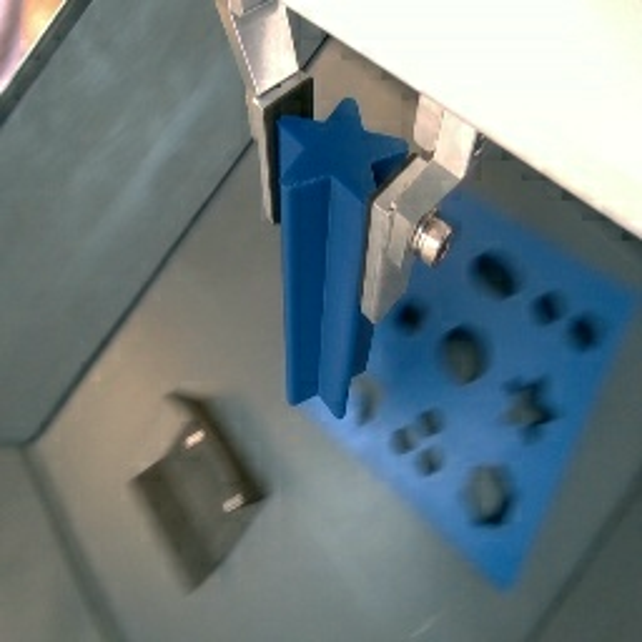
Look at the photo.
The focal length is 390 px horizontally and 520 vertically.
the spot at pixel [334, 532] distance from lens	0.420 m
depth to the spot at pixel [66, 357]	0.518 m
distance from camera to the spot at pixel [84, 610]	0.459 m
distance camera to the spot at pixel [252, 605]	0.428 m
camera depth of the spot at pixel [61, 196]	0.474 m
